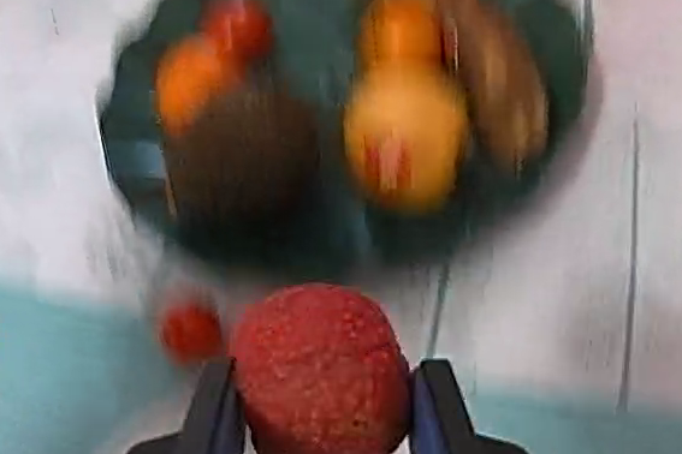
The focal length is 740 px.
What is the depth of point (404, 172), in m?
0.295
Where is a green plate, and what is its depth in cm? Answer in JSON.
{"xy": [338, 232], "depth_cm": 32.3}
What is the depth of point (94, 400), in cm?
30.9
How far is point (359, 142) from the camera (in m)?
0.303
